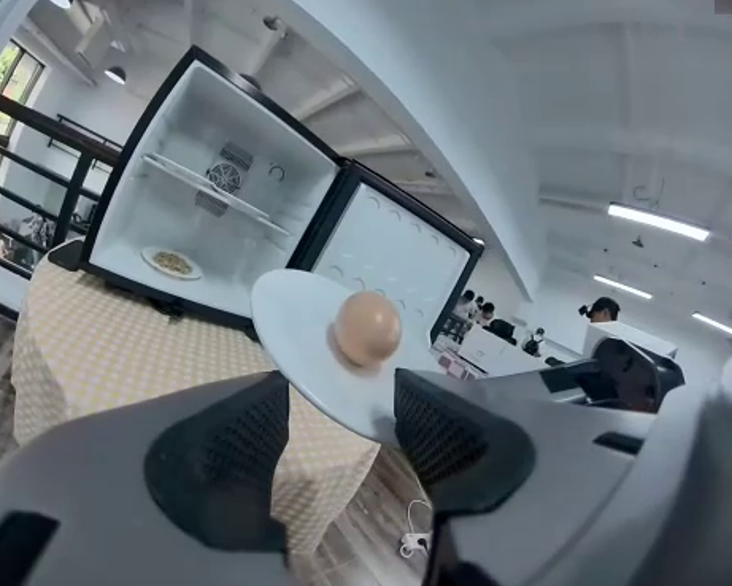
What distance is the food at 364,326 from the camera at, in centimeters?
12.4 centimeters

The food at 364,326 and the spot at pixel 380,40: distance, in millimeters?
1904 millimeters

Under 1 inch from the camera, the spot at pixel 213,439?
nope

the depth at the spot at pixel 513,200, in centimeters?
285.5 centimeters

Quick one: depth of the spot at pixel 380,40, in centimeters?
106.0 centimeters

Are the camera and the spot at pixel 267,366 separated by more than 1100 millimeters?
nope

